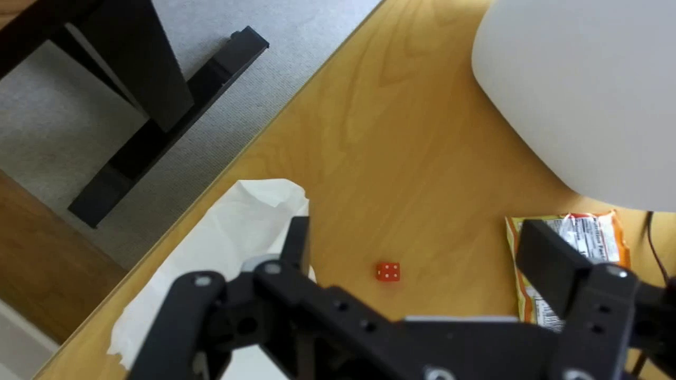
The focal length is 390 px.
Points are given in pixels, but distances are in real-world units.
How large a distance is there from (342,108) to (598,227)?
0.264 meters

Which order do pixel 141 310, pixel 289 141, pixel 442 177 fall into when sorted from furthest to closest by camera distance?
pixel 442 177 > pixel 289 141 > pixel 141 310

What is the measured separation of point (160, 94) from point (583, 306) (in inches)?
31.70

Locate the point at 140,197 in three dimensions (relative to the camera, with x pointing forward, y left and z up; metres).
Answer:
(1.028, 0.530, -0.017)

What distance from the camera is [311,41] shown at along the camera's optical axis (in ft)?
3.880

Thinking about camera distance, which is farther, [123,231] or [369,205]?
[123,231]

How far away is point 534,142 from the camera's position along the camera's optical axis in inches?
13.81

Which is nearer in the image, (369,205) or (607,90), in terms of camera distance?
(607,90)

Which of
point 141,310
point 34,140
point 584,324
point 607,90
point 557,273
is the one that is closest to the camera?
point 584,324

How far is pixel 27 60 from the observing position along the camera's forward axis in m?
1.017

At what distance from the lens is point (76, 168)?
1015 millimetres

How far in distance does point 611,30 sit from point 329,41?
3.482 ft

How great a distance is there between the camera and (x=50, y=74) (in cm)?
102.5

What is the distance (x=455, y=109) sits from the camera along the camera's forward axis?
0.365 meters

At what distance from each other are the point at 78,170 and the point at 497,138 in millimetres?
1055

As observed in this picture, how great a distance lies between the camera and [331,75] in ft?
1.129

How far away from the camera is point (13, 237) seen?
0.965 meters

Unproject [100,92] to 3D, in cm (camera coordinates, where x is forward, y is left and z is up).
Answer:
(104.4, 64.6, 26.7)

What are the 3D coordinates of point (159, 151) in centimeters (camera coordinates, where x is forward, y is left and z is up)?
(93.5, 43.7, 9.5)

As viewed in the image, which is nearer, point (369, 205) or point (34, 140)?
point (369, 205)

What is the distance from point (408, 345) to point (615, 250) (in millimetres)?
377

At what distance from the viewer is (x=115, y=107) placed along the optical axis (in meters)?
1.046

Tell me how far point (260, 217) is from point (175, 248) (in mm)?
68
